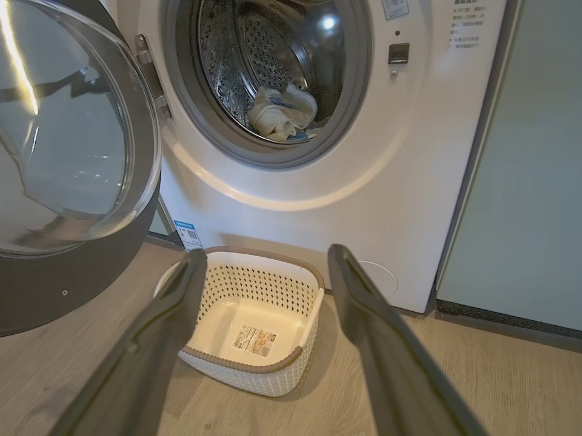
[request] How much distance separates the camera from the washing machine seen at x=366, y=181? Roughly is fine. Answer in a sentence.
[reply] It's 0.47 m away.
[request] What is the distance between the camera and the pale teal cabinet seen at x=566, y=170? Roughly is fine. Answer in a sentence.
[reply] It's about 0.36 m away.
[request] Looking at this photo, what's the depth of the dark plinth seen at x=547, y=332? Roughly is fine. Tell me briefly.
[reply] Roughly 0.52 m from the viewpoint.
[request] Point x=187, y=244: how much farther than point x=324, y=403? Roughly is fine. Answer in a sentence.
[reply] Point x=187, y=244 is 0.28 m farther back.
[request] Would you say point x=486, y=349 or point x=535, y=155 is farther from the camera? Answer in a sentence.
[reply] Point x=486, y=349 is deeper.
